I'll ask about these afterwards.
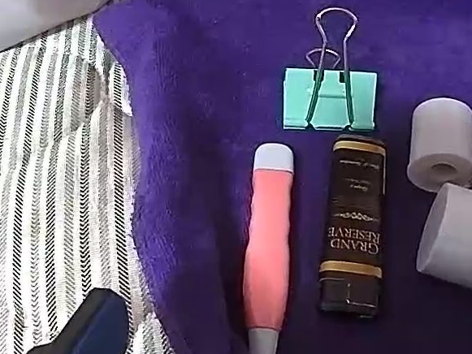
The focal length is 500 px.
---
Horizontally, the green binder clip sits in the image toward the right.
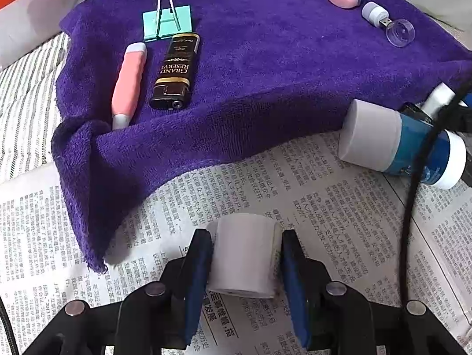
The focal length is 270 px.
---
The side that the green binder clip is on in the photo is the left.
